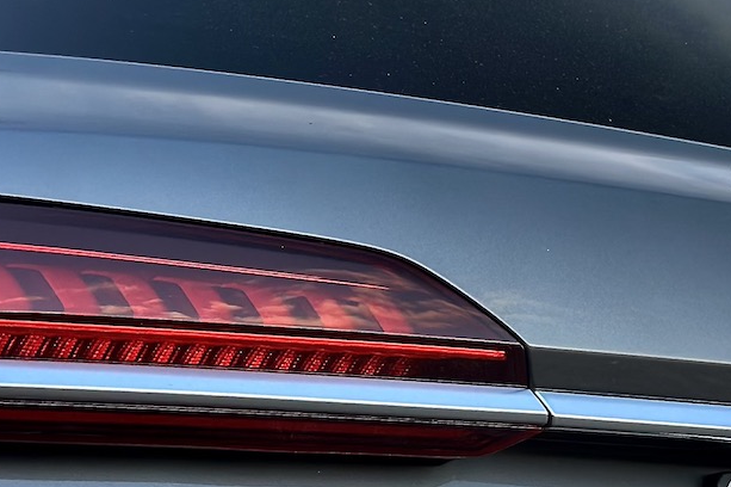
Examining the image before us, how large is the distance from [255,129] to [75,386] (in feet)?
0.90

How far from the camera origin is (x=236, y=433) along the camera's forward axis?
1.25 m

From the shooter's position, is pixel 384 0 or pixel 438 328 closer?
pixel 438 328

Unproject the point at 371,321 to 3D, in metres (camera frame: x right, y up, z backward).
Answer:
(0.01, -0.06, -1.29)

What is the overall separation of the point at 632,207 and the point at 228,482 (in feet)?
1.49

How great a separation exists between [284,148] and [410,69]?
24cm

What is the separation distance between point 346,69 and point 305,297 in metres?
0.30

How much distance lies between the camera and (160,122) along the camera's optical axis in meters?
1.31

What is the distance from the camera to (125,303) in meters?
1.23

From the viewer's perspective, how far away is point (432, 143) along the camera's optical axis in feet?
4.54

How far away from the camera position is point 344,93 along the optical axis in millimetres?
1436

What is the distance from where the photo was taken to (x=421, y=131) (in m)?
1.40

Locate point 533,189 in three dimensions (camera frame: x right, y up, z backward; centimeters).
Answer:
(15, 5, -138)

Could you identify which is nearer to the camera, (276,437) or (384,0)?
(276,437)

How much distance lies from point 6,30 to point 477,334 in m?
0.50

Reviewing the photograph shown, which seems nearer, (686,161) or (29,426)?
(29,426)

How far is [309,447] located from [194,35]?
42 centimetres

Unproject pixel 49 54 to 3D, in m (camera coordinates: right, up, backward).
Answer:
(-0.27, 0.16, -1.39)

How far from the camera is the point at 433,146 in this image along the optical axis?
1.38 meters

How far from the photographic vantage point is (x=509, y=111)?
152cm

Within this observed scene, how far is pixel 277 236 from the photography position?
1.29 m
